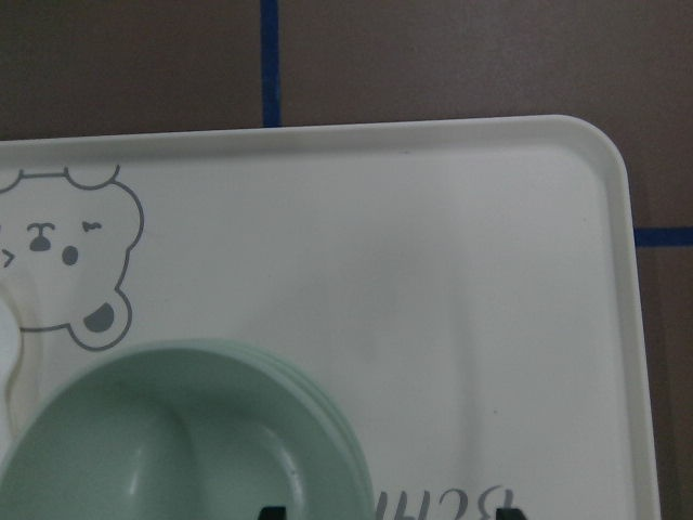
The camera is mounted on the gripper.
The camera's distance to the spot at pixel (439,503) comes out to 237 millimeters.
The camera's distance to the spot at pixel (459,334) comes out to 247 millimeters.
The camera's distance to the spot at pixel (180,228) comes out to 260 millimeters.
